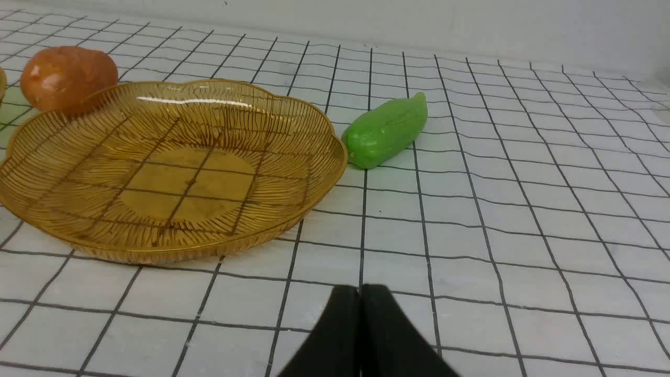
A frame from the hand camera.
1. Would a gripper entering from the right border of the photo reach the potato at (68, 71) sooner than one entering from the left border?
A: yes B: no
B
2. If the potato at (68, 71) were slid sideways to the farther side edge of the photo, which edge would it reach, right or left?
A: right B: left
A
